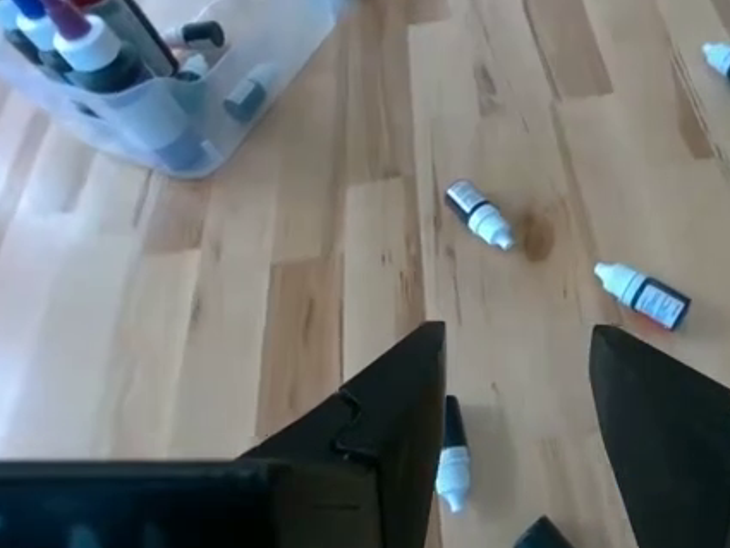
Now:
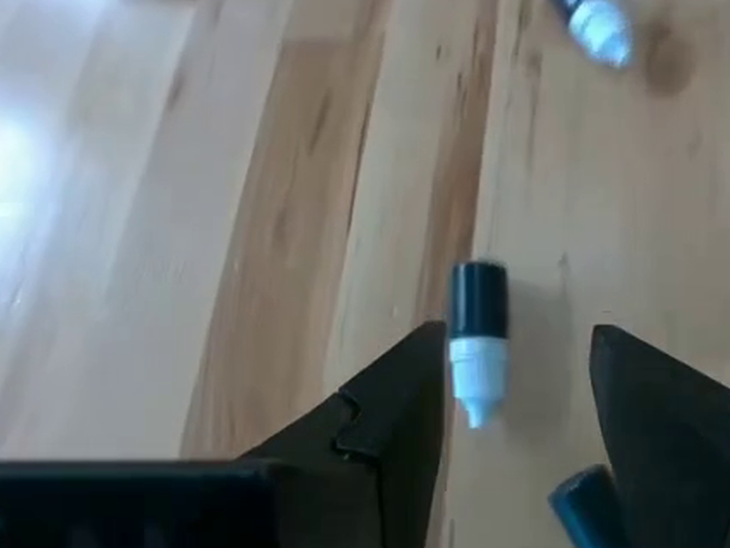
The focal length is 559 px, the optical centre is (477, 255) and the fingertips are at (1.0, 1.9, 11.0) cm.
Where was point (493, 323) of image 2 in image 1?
[457, 437]
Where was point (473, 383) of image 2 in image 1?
[449, 481]
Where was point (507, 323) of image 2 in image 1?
[464, 435]
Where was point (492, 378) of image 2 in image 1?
[461, 475]
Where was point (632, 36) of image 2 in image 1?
[512, 226]
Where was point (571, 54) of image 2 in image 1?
[473, 244]
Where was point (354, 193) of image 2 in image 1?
[342, 367]
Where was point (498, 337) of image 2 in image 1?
[461, 446]
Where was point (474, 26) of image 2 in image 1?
[405, 236]
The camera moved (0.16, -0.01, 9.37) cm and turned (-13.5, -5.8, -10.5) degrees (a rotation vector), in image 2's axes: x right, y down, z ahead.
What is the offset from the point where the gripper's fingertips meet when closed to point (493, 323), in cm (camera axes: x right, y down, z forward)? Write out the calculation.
In image 1: (457, 437)
Lens distortion: small
Without the rotation = (457, 437) rotated by (13.5, 5.8, 10.5) degrees = (494, 299)
Disparity in y = 299 - 323 = -24 px
Pixels from centre = 299 - 255 = 44 px
Depth = (focal length * move down - pixels from centre * move ahead) / disparity = (559 * (-0.01) - 44 * 9.37) / (-24) = (-5.59 - 412.28) / (-24) = -417.87 / (-24) = 17.4 cm
Right of the camera = (x - centre x) * depth / focal length = (493 - 477) * 17.4 / 559 = 0.5 cm
Down from the camera = (y - centre y) * depth / focal length = (323 - 255) * 17.4 / 559 = 2.1 cm
Offset = (right, down, depth) - fingertips = (0.5, 2.1, 17.4) - (1.0, 1.9, 11.0) = (-0.5, 0.2, 6.4) cm
If I closed now, would that point be between the fingertips? no
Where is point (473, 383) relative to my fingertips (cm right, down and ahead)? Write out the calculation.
In image 1: (449, 481)
Lens distortion: small
Without the rotation = (449, 481) rotated by (13.5, 5.8, 10.5) degrees = (479, 336)
Disparity in y = 336 - 383 = -47 px
Pixels from centre = 336 - 255 = 81 px
Depth = (focal length * move down - pixels from centre * move ahead) / disparity = (559 * (-0.01) - 81 * 9.37) / (-47) = (-5.59 - 758.97) / (-47) = -764.56 / (-47) = 16.3 cm
Right of the camera = (x - centre x) * depth / focal length = (473 - 477) * 16.3 / 559 = -0.1 cm
Down from the camera = (y - centre y) * depth / focal length = (383 - 255) * 16.3 / 559 = 3.7 cm
Offset = (right, down, depth) - fingertips = (-0.1, 3.7, 16.3) - (1.0, 1.9, 11.0) = (-1.1, 1.8, 5.3) cm
If I closed now, would that point be between the fingertips? no
